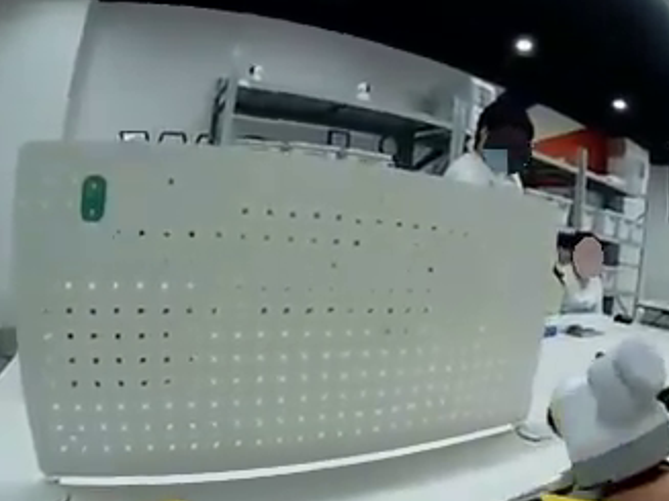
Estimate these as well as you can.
pixel 3,434/pixel 140,119 farther from lens: Pixel 140,119.
spatial distance pixel 140,119 to pixel 107,56: 1.8 feet.
depth offset pixel 107,56 relative to pixel 477,389: 6.0 feet.
depth difference (pixel 600,138 farther than pixel 600,211): 2.5 feet.
d(pixel 477,389, pixel 600,211): 12.9 feet.
camera depth of pixel 526,248: 1.9 feet.
range pixel 526,248 to pixel 600,138: 16.4 feet.
